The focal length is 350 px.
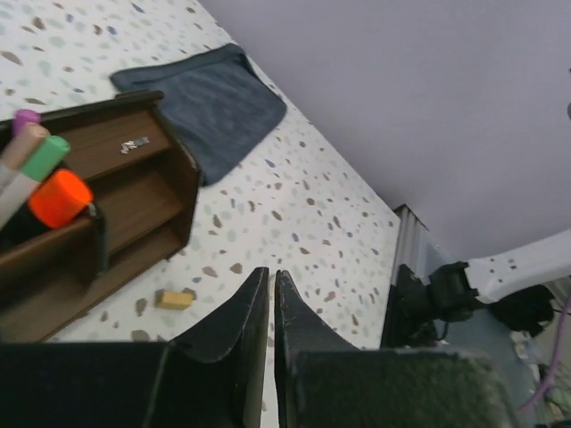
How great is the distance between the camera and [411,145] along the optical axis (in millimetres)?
775

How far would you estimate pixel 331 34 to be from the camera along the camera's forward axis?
694 mm

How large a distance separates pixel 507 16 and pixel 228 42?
50.5cm

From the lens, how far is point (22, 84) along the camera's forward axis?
37.9cm

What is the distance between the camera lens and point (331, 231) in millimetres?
632

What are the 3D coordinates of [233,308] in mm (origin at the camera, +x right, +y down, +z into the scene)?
(-16, 25, 97)

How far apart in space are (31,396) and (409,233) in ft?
2.77

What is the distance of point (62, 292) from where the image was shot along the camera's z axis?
27.7 cm

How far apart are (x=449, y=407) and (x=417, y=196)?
2.848ft

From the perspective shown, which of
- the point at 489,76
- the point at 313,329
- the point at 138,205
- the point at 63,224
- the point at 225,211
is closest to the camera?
the point at 313,329

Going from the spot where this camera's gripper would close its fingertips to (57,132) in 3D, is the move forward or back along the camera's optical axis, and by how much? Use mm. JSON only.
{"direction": "forward", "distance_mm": 94}

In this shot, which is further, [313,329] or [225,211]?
[225,211]

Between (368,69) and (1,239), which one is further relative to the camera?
(368,69)

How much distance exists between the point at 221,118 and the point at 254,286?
0.49 meters

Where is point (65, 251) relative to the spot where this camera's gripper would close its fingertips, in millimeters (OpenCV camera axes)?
(-161, 2, 110)

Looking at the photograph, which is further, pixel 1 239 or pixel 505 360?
pixel 505 360

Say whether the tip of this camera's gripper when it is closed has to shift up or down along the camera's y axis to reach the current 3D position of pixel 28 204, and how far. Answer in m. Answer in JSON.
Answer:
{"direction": "up", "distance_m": 0.032}

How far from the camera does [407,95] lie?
0.72m

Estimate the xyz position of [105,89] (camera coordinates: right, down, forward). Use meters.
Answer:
(-0.241, -0.165, 0.448)

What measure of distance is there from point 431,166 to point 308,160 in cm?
30.2

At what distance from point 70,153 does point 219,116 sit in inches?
13.18

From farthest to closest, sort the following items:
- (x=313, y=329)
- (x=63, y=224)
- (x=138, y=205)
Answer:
(x=138, y=205) > (x=63, y=224) > (x=313, y=329)

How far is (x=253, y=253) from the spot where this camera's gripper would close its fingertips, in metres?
0.34

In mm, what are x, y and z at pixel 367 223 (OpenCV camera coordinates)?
(158, 14, 725)

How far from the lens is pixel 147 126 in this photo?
301 mm

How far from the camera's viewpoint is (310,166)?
0.68m

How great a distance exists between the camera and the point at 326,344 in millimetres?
73
